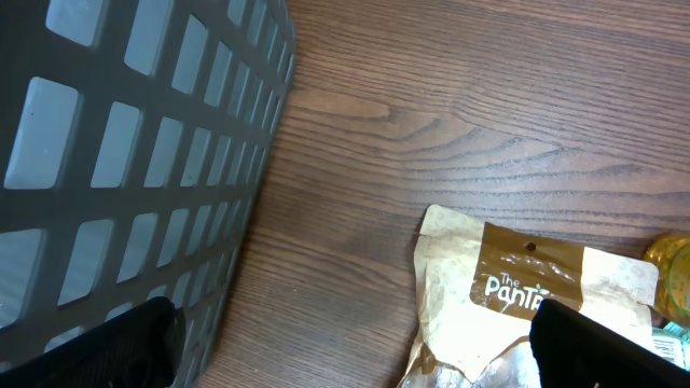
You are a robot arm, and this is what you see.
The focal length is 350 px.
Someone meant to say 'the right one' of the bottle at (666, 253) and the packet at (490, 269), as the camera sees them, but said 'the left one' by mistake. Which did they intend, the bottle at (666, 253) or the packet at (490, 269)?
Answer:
the bottle
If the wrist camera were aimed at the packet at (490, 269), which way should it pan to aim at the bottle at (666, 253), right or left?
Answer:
right
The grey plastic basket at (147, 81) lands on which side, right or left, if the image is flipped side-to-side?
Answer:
right
